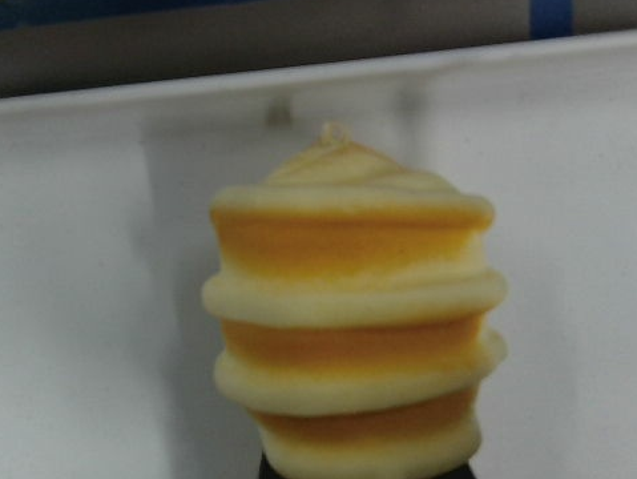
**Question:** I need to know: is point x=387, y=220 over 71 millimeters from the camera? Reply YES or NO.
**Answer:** YES

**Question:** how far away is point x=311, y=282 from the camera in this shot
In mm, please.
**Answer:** 120

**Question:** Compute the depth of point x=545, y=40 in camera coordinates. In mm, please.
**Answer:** 147

